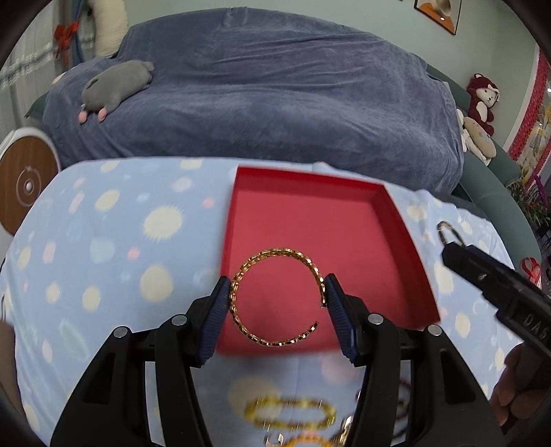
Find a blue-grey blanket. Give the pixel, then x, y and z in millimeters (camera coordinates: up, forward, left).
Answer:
(276, 96), at (537, 784, 0)

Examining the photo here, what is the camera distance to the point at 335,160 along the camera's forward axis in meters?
0.803

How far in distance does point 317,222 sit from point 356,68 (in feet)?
3.604

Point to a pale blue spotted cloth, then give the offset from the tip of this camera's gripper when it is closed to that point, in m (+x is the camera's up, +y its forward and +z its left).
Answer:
(103, 248), offset (0.000, 0.093, 0.241)

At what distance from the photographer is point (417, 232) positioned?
328 mm

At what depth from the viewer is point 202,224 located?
277mm

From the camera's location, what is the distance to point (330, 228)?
302 mm

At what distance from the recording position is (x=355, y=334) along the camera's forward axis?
6.6cm

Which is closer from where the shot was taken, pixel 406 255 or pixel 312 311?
pixel 312 311

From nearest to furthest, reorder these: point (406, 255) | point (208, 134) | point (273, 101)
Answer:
point (406, 255)
point (208, 134)
point (273, 101)

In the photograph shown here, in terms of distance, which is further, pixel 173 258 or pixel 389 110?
pixel 389 110

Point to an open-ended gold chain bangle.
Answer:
(276, 297)

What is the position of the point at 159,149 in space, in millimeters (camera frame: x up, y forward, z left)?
(290, 699, 452)

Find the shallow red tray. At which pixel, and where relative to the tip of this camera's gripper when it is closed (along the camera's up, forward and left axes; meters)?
[406,248], offset (0.000, 0.124, -0.183)

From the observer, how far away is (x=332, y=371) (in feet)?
0.574

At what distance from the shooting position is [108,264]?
0.692 ft

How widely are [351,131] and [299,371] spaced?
0.822m

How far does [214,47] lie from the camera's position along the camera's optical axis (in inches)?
32.12

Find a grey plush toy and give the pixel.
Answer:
(114,86)

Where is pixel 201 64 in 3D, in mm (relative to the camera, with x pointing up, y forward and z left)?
(853, 848, 396)

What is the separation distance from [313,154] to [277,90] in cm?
37.7

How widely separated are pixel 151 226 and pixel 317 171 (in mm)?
309
